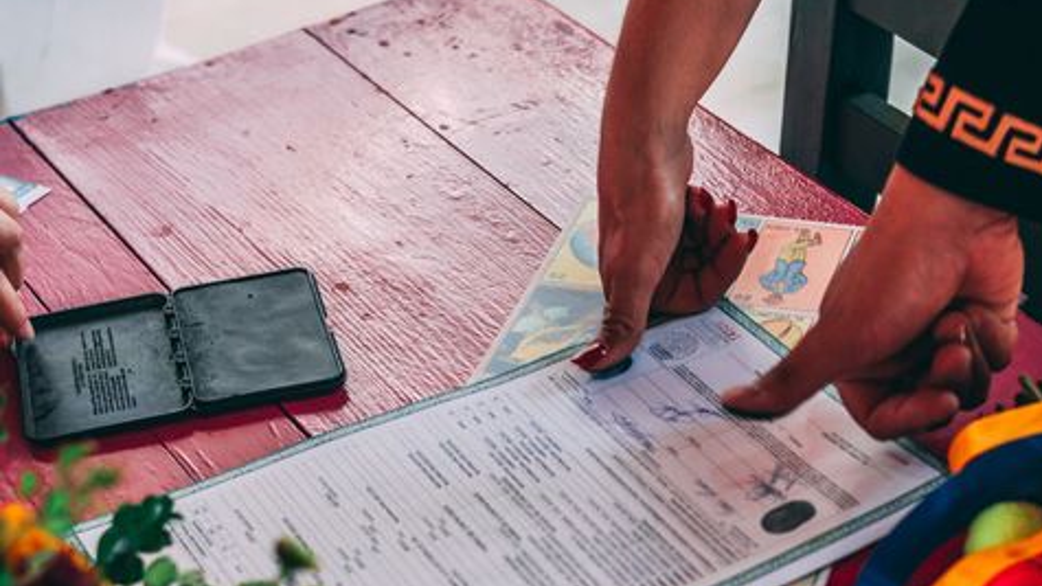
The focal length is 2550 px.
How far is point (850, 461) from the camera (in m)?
0.93
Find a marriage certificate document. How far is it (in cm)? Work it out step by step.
Pixel: (549, 519)
Endpoints: (88, 532), (918, 453)
Size in pixels = √((918 − 88)² + (532 − 453)²) = 834 px
Real size ≈ 29.6 cm
Distance = focal length × real size ÷ size in pixels = 2550 × 29.6 ÷ 834 = 90.5 cm
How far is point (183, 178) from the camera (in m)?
1.12
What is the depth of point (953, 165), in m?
0.91
